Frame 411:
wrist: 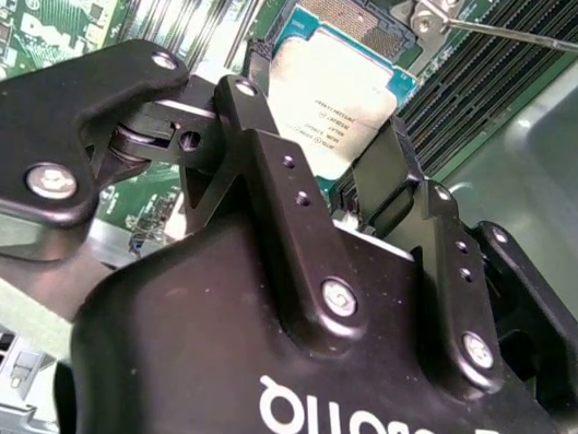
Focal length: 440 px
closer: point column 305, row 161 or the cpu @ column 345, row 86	point column 305, row 161
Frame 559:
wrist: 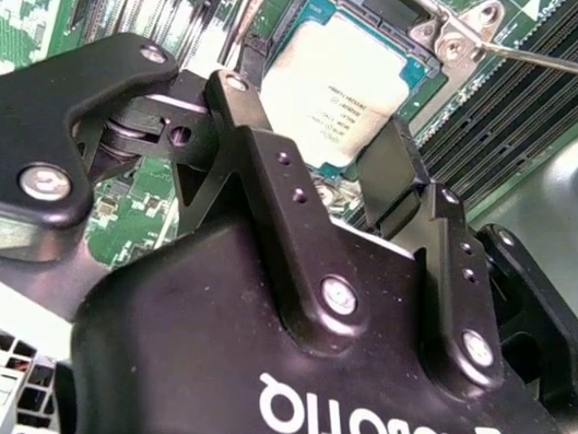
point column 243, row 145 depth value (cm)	8.1
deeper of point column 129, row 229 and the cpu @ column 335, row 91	point column 129, row 229
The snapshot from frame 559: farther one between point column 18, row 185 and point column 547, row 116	point column 547, row 116
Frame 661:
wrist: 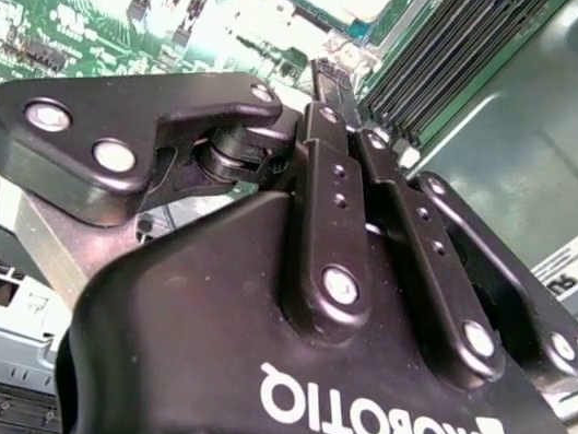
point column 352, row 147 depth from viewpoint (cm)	11.6
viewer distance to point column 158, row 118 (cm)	8.1
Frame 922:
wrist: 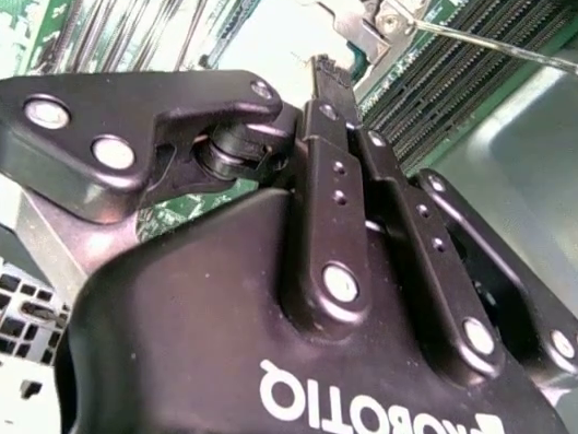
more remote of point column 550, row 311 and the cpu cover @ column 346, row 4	cpu cover @ column 346, row 4
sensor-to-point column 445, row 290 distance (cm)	7.2
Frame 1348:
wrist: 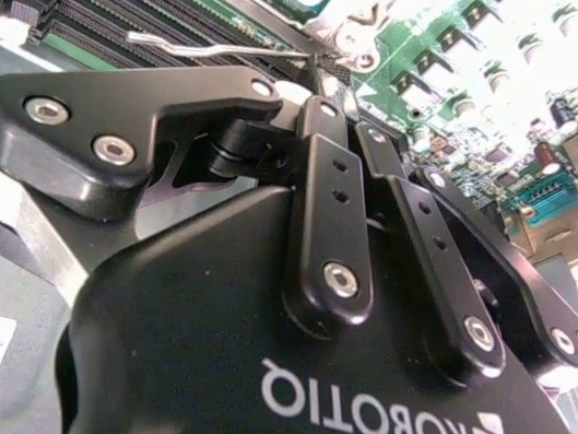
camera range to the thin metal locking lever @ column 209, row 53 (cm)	15.1
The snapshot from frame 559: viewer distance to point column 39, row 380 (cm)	22.7
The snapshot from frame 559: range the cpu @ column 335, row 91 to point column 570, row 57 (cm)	7.6
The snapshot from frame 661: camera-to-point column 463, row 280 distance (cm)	8.1
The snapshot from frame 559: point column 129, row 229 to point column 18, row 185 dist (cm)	14.3
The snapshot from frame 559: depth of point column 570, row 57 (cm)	14.1
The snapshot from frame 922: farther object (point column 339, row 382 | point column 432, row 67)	point column 432, row 67
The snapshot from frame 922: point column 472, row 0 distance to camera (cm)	16.4
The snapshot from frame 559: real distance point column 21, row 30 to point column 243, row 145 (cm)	10.3
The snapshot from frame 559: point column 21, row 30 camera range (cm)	13.3
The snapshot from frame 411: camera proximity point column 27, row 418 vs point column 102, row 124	point column 102, row 124
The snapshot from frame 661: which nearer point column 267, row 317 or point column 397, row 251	point column 267, row 317
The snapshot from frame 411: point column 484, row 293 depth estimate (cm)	8.3
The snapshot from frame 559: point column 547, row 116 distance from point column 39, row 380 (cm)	26.6
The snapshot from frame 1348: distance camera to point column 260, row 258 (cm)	6.9
